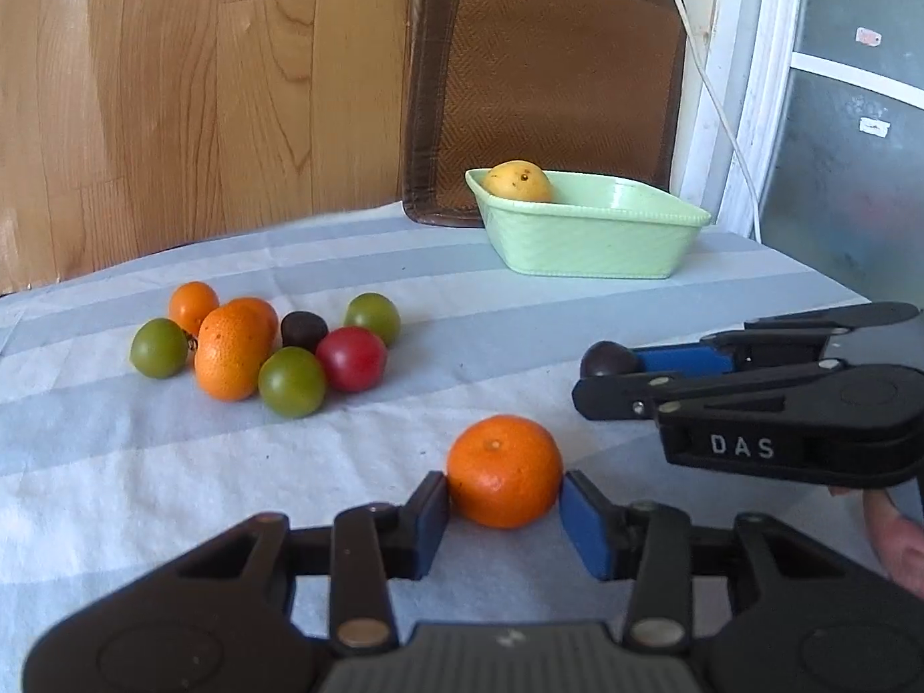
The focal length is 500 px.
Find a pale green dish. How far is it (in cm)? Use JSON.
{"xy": [603, 226], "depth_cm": 32.2}
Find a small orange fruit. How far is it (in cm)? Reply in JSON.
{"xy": [232, 353], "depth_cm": 17.8}
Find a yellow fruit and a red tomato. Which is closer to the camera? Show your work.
Yellow fruit: at (522, 181), depth: about 39.6 cm
Red tomato: at (351, 353), depth: about 20.2 cm
Comparison: 20.2 < 39.6
Closer: red tomato
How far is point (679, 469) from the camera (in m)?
0.194
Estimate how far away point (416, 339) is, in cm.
25.7
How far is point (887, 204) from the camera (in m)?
0.449
